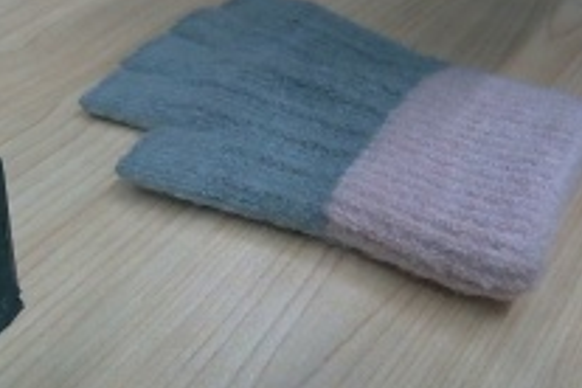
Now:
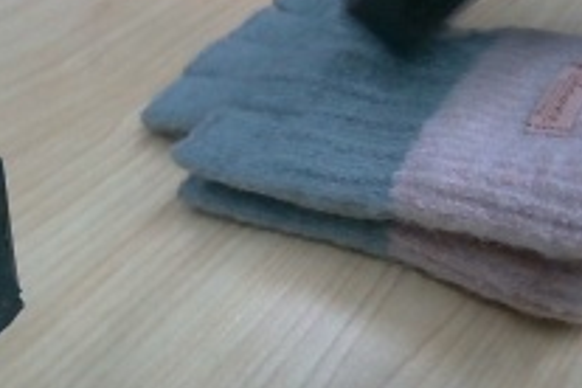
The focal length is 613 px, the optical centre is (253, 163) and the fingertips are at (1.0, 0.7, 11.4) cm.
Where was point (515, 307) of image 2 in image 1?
[447, 285]
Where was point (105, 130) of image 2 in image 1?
[42, 112]
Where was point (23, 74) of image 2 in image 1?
out of view
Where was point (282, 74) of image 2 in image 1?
[223, 80]
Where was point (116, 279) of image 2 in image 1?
[52, 263]
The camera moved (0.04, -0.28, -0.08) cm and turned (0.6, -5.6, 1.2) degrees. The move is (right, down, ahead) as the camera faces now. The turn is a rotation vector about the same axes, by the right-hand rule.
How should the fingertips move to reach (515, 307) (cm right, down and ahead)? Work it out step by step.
Same point in image 1: (447, 285)
Lens distortion: small, but the point shifts too little to triangulate reliably
Depth: about 14.4 cm
Right of the camera = (x - centre x) * depth / focal length = (515 - 253) * 14.4 / 613 = 6.2 cm
Down from the camera = (y - centre y) * depth / focal length = (307 - 163) * 14.4 / 613 = 3.4 cm
Offset = (right, down, depth) - fingertips = (6.2, 3.4, 14.4) - (1.0, 0.7, 11.4) = (5.2, 2.7, 3.0) cm
Would the fingertips close on that exact spot? no
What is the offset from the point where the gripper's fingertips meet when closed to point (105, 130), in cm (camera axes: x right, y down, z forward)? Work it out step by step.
Same point in image 1: (42, 112)
Lens distortion: small
Corrected for the turn = (42, 112) rotated by (-0.6, 5.6, -1.2) degrees = (106, 123)
Parallax in y = 123 - 130 = -7 px, too small to triangulate
Depth: about 22.9 cm
Right of the camera = (x - centre x) * depth / focal length = (105 - 253) * 22.9 / 613 = -5.5 cm
Down from the camera = (y - centre y) * depth / focal length = (130 - 163) * 22.9 / 613 = -1.2 cm
Offset = (right, down, depth) - fingertips = (-5.5, -1.2, 22.9) - (1.0, 0.7, 11.4) = (-6.5, -1.9, 11.5) cm
Would the fingertips close on that exact spot? no
